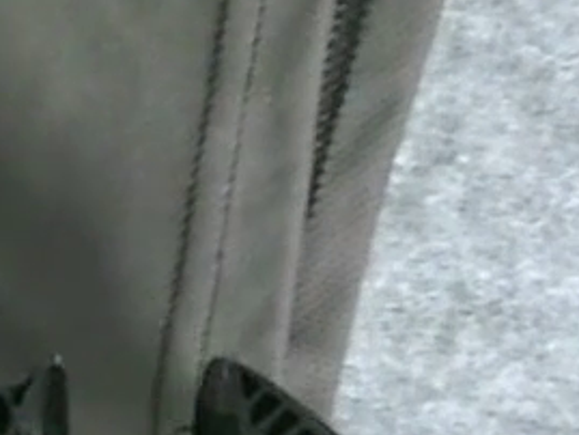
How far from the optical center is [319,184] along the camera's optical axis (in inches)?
6.59

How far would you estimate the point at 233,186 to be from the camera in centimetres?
16.2

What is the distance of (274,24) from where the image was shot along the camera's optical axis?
16.7cm

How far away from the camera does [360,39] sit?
172 mm

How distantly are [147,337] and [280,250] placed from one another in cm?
2.7

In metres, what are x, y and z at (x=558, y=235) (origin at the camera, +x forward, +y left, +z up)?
(0.177, -0.047, -0.003)

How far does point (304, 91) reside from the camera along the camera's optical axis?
0.547ft

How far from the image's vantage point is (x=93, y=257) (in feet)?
0.51

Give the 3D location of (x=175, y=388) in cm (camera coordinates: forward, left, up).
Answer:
(15.1, 1.8, -2.7)

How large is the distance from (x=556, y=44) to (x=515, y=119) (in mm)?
16

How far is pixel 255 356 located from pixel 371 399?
22mm

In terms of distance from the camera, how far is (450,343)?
0.17 meters

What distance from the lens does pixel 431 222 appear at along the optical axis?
6.82 inches

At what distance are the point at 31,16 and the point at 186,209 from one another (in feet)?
0.14

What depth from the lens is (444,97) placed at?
176 millimetres

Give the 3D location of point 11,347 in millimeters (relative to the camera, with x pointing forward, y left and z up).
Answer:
(144, 42, -20)

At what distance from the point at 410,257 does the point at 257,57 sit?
0.143 feet

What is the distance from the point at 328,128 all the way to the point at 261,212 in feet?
0.06
